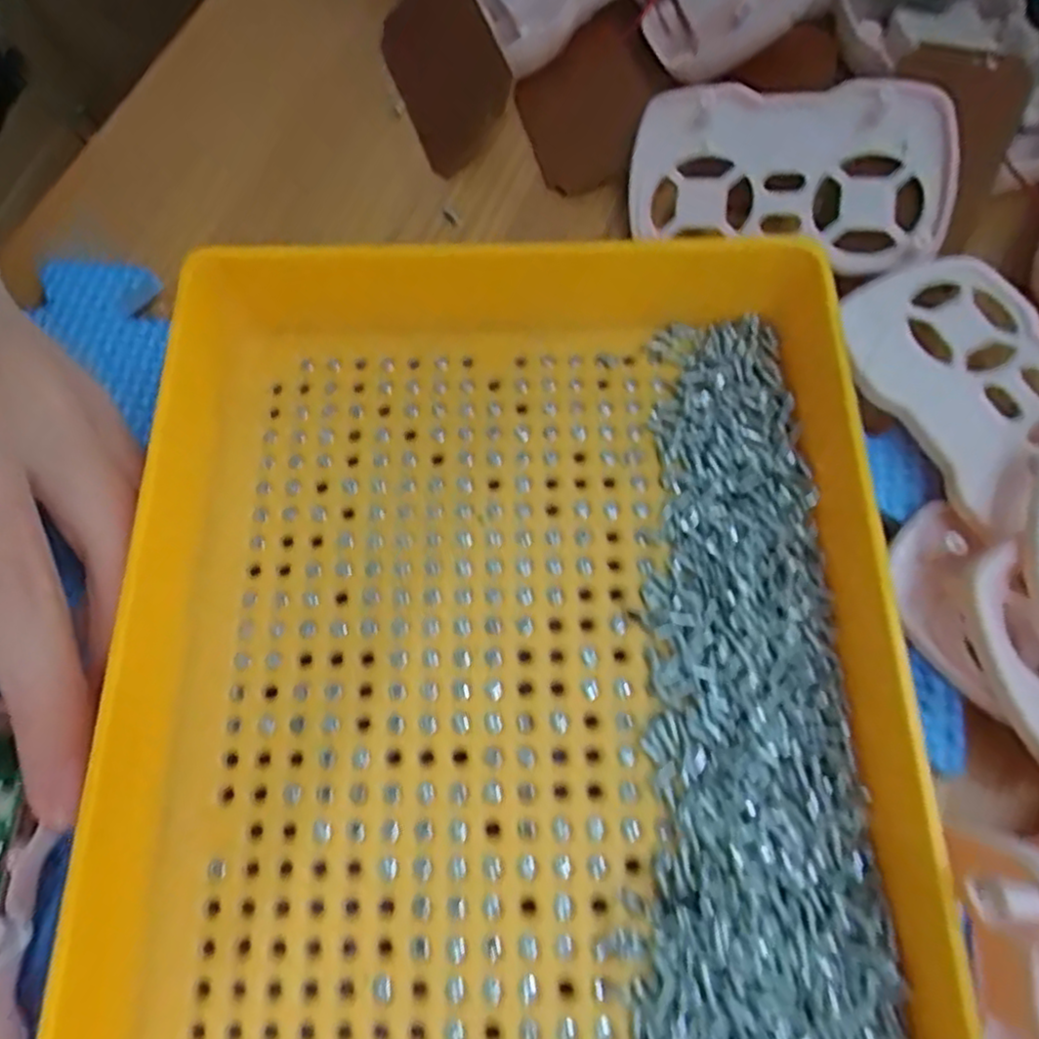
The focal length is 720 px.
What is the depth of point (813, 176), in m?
0.200
